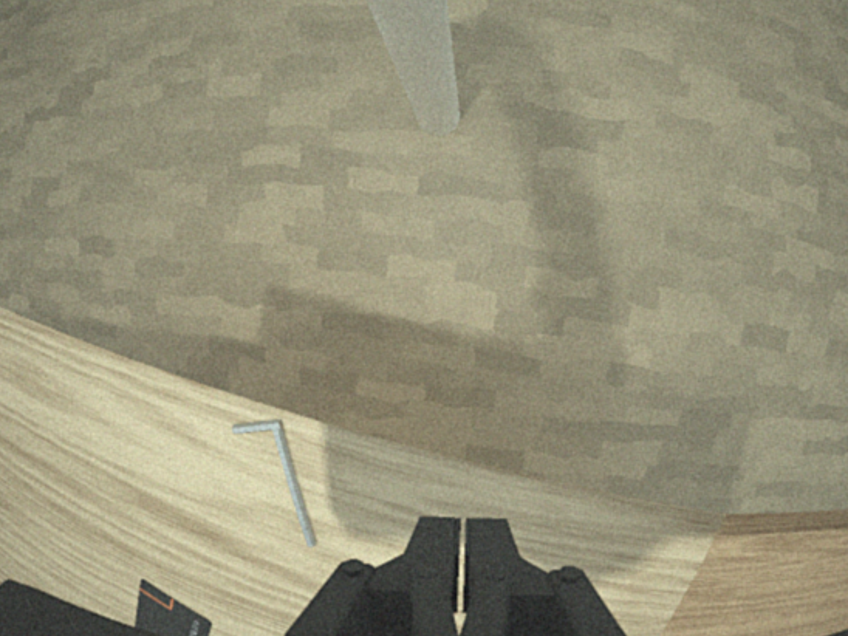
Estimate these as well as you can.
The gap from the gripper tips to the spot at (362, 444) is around 10.2 centimeters.
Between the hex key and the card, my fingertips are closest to the hex key.
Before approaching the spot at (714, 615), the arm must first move 14.6 centimeters right and 12.2 centimeters down.
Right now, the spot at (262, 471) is 13.6 centimeters from the gripper tips.
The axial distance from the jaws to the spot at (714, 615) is 9.0 centimeters.
